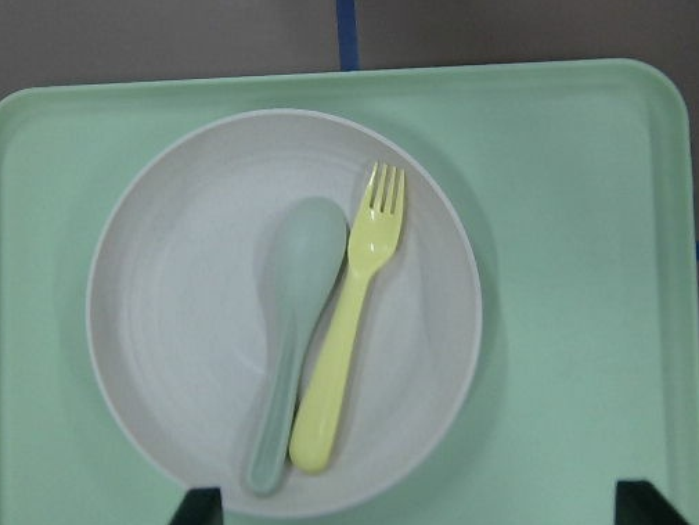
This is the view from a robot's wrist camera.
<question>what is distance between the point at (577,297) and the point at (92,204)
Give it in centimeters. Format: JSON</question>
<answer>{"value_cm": 26.7}</answer>
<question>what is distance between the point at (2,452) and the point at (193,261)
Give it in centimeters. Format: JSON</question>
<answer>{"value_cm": 15.0}</answer>
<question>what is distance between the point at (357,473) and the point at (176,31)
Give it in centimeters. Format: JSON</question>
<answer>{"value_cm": 26.0}</answer>
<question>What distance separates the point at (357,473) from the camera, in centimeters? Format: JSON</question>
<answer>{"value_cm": 33.1}</answer>
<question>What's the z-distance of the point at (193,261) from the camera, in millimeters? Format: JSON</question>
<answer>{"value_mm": 348}</answer>
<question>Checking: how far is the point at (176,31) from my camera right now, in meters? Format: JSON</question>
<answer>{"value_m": 0.361}</answer>
